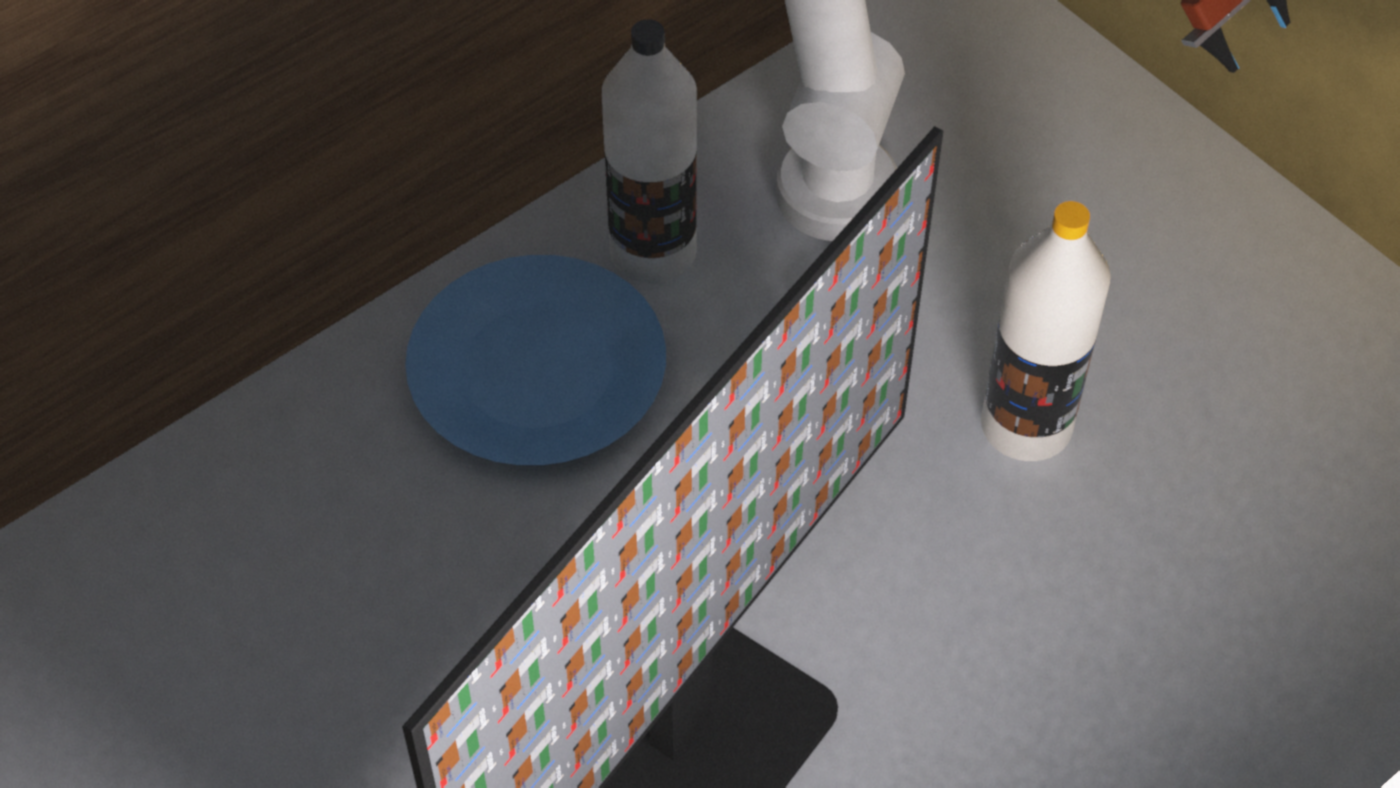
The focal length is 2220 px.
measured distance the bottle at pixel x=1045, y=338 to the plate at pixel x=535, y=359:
0.51m
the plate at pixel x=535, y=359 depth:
2.16m
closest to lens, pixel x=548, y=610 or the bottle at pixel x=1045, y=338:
pixel x=548, y=610
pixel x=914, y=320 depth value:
1.82m
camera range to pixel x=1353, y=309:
2.20m
